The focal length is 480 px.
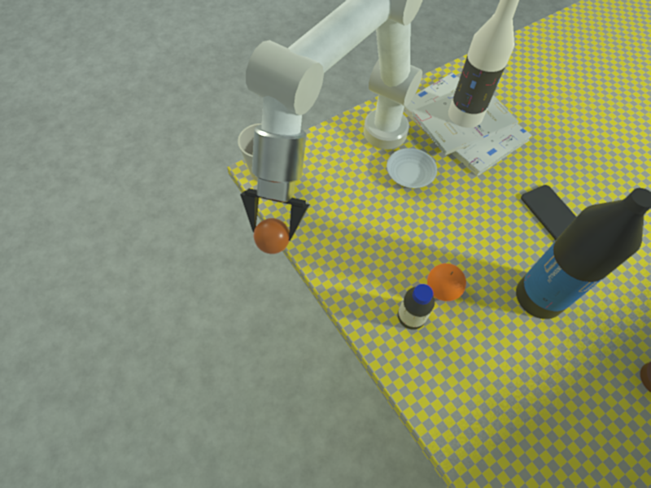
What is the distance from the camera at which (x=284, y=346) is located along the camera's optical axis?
1.770m

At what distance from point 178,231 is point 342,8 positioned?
4.995ft

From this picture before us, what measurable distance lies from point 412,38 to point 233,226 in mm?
1526

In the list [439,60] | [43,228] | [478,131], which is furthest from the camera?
[439,60]

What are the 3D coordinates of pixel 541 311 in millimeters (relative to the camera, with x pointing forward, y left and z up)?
(824, -374, -118)

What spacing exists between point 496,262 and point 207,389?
118.0 cm

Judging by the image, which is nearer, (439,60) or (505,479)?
(505,479)

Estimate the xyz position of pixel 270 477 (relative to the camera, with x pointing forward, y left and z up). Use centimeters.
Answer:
(155.1, 17.9, -76.2)

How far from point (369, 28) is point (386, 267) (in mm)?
413

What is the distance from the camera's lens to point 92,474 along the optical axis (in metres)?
1.542

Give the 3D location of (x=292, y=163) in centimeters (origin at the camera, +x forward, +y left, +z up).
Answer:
(66.8, 4.6, 11.2)

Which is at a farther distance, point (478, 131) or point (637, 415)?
point (478, 131)

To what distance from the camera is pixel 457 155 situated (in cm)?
101.6

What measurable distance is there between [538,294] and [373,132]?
1.511 ft

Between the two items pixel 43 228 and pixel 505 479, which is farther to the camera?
pixel 43 228

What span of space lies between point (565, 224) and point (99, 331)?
1.605 meters

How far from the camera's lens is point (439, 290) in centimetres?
81.7

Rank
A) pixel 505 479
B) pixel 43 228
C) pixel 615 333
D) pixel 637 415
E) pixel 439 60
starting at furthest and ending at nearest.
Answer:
pixel 439 60, pixel 43 228, pixel 615 333, pixel 637 415, pixel 505 479

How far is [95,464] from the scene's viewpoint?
1.557m

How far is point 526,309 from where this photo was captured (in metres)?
0.845

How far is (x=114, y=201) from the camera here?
81.47 inches

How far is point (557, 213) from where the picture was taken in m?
0.949

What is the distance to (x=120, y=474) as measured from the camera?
154.4 centimetres
